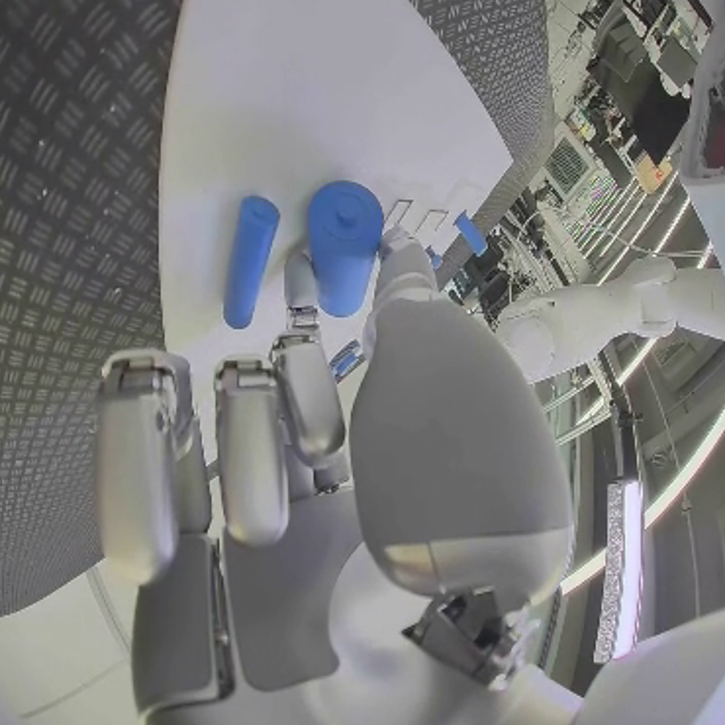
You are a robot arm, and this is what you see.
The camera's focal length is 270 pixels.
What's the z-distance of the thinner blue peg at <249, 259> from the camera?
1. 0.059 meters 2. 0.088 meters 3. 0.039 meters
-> 2
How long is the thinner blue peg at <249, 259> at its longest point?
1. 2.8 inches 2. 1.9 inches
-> 2
